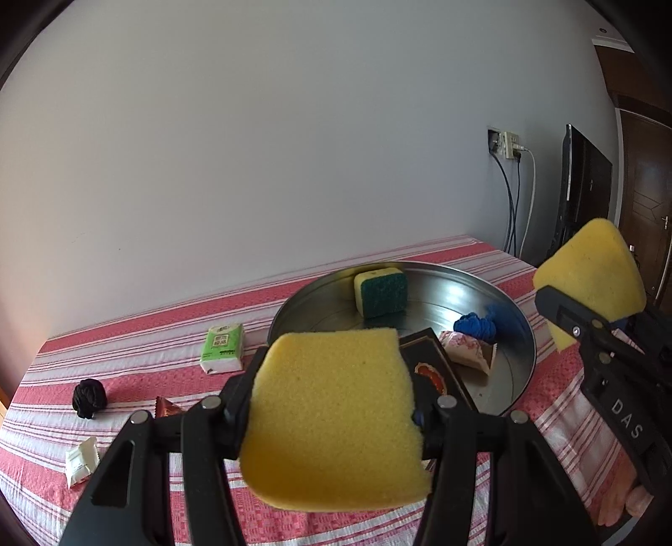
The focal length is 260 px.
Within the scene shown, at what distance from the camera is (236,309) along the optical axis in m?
0.396

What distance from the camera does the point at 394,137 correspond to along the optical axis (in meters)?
0.441

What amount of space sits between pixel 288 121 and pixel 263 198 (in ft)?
0.471

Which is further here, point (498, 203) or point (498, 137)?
point (498, 203)

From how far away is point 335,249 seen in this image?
50.8 cm

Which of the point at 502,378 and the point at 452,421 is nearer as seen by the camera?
the point at 452,421

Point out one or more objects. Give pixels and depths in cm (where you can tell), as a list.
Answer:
- pink packet [466,351]: 24.1 cm
- red-striped tablecloth [139,336]: 34.5 cm
- brown wrapper [166,408]: 19.3 cm
- white sachet [82,462]
- dark box [433,374]
- round metal tin [521,319]: 22.4 cm

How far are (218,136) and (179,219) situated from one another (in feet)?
0.511

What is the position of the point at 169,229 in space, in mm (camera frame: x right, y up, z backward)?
(-285, 100, -382)

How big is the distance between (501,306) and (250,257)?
410mm

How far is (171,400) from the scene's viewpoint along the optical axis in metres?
0.235

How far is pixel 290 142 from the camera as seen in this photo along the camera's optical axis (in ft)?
1.277

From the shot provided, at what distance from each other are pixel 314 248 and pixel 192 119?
33.4 centimetres

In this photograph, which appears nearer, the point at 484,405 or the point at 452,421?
the point at 452,421

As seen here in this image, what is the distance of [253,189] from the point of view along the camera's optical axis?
40.5cm

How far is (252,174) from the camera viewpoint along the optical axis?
39.4 centimetres

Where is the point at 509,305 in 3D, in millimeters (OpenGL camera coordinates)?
(205, -21, -246)

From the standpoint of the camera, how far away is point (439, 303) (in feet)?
1.110
